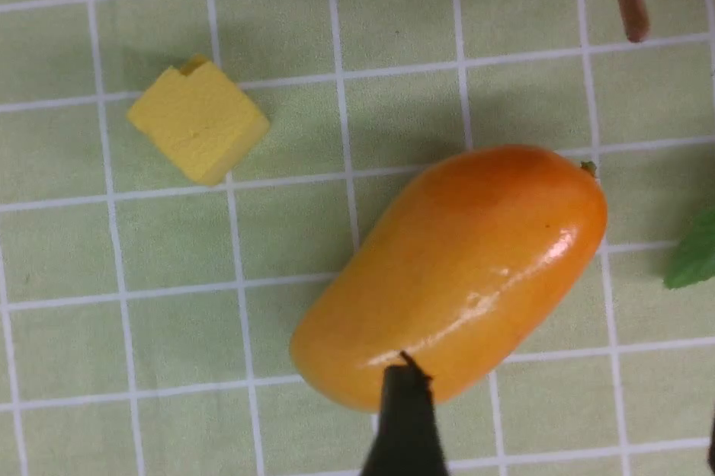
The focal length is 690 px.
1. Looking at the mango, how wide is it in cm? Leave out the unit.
6.3
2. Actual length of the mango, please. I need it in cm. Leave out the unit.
11.0
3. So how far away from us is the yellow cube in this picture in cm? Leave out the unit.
24.2
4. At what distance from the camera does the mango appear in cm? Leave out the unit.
22.1
